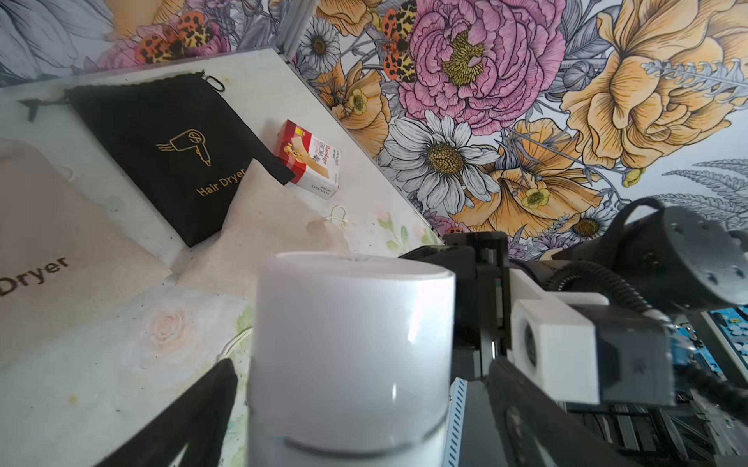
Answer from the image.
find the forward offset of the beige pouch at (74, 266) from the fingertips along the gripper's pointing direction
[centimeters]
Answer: 14.2 centimeters
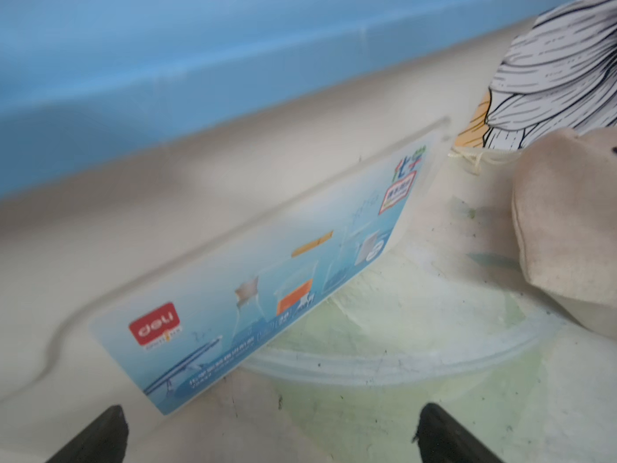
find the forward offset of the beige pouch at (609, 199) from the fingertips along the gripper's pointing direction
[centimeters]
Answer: 12.5 centimeters
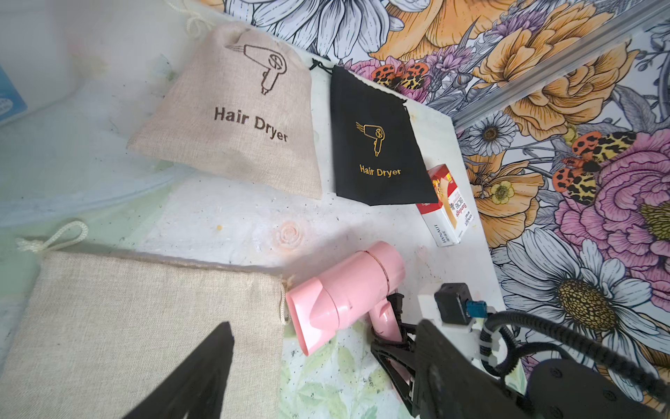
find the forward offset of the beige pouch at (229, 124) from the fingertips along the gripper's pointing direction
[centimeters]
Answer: 18.2 centimeters
